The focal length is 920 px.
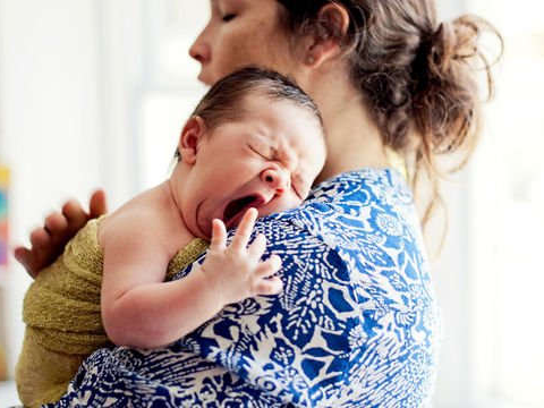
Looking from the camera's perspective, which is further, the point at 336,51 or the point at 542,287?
the point at 542,287

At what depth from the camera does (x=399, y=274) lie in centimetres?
113

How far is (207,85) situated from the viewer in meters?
1.48

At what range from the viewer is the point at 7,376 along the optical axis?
3246mm

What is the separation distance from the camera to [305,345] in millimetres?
1027

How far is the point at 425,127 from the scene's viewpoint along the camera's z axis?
150cm

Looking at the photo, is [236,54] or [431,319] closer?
[431,319]

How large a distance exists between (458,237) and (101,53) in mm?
1565

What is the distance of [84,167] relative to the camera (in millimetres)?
3467

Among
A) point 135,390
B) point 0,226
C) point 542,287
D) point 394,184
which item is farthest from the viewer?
point 0,226

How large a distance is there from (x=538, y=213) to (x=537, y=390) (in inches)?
20.5

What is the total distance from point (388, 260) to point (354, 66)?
1.28 ft

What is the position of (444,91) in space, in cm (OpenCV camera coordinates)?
(27, -18, 147)

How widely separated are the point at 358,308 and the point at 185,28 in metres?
2.66

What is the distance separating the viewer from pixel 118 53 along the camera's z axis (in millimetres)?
3441

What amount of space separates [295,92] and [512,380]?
1.78 m

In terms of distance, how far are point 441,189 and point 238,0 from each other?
1358mm

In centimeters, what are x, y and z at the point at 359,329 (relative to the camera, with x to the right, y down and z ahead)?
(10, 14, 105)

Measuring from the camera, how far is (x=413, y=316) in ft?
3.71

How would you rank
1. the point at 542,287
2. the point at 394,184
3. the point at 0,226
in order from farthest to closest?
the point at 0,226, the point at 542,287, the point at 394,184

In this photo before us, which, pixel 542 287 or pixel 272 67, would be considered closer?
pixel 272 67

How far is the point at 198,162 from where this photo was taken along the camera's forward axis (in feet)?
3.77

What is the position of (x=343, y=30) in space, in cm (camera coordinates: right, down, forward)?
(11, -25, 135)
